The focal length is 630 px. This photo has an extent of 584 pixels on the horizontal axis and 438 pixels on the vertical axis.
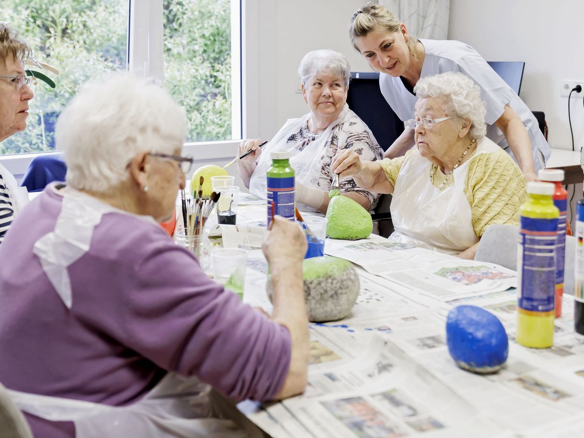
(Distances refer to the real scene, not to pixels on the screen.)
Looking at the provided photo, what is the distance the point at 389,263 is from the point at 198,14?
104 inches

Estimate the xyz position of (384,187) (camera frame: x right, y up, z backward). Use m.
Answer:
(0.35, 0.12, -2.39)

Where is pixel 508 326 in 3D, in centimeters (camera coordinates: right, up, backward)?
(41, -20, -120)

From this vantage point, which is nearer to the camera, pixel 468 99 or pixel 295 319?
pixel 295 319

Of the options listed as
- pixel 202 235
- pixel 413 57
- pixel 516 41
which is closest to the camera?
pixel 202 235

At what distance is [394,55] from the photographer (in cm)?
251

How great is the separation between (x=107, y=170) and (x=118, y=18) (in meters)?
2.89

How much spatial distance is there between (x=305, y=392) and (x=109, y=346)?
12.0 inches

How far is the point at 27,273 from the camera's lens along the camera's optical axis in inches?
36.7

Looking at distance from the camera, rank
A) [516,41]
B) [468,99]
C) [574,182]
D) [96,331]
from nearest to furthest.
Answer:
[96,331], [468,99], [574,182], [516,41]

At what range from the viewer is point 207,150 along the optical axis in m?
3.89

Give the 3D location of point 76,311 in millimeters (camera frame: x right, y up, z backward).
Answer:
(-309, -134, -899)

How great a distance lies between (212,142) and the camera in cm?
396

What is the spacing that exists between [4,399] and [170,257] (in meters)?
0.28

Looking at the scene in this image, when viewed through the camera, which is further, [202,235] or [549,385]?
[202,235]

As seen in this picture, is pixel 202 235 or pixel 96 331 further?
pixel 202 235

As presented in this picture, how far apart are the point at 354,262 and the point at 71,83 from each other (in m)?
2.41

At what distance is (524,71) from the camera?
3863 mm

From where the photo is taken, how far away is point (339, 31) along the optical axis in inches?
163

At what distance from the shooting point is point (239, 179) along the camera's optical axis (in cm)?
405

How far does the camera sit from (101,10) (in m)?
3.49

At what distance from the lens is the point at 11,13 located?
10.6ft

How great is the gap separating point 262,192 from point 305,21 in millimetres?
1756
